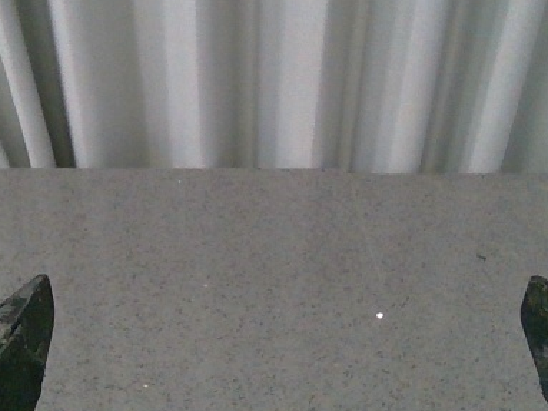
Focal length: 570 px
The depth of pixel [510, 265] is 0.552 m.
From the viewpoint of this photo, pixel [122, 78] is 0.651 m away.
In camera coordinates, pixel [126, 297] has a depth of 0.494 m.
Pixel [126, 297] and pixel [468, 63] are 0.455 m apart.
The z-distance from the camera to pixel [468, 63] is 0.656 m.
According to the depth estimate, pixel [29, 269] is 0.518 m from the camera.
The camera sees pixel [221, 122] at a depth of 0.678 m.
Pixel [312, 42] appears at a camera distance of 0.609 m.
